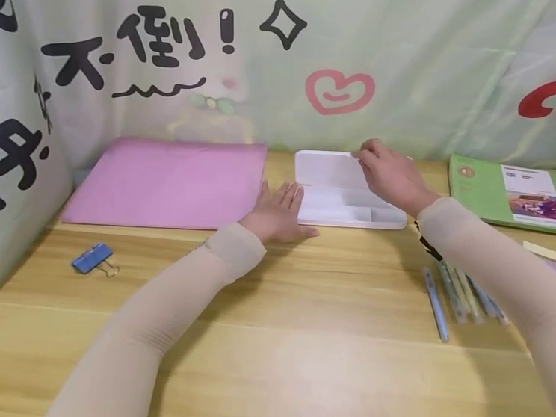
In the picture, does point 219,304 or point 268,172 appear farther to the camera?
point 268,172

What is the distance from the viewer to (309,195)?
2.099ft

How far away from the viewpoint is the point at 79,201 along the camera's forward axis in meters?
0.666

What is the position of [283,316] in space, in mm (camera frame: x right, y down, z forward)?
(9, 167, 502)

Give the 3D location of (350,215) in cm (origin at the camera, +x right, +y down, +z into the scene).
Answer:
(13.0, 1.3, 61.7)

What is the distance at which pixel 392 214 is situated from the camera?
60.0 cm

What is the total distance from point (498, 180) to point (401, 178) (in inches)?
11.22

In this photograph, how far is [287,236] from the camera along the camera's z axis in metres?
0.526

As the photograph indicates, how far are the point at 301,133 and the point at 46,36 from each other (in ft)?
1.413

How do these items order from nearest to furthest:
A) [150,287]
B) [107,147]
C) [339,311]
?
[150,287] → [339,311] → [107,147]

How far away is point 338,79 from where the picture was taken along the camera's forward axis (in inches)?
22.74

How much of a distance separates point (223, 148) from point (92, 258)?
0.336 meters

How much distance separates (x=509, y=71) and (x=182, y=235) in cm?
61.2

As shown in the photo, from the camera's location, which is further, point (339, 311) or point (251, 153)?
point (251, 153)

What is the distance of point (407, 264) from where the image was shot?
55.3 cm

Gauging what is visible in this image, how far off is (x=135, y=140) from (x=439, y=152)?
25.61 inches

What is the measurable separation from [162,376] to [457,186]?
1.887ft

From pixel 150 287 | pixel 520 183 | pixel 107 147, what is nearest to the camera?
pixel 150 287

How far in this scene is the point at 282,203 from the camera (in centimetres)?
59.7

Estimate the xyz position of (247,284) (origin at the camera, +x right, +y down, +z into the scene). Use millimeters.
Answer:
(-44, 125, 537)

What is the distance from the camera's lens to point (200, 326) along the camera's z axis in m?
0.497

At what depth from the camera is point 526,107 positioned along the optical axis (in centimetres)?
55.9
